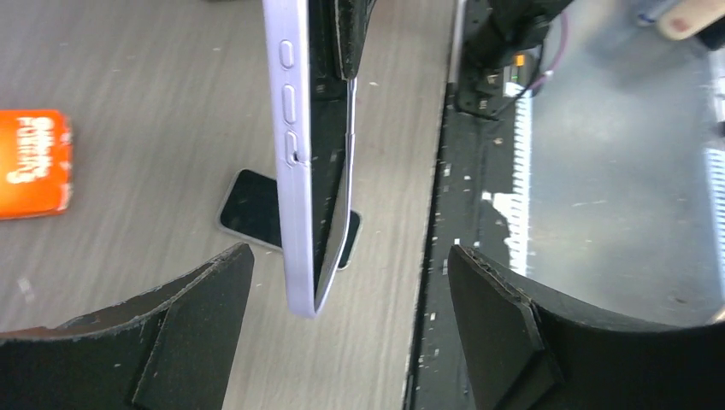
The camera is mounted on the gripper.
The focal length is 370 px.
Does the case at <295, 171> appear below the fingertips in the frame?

No.

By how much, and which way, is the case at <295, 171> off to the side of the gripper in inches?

The lateral offset of the case at <295, 171> from the gripper fingertips is 0.7 inches left.

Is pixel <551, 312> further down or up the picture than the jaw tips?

Pixel <551, 312> is further down in the picture.

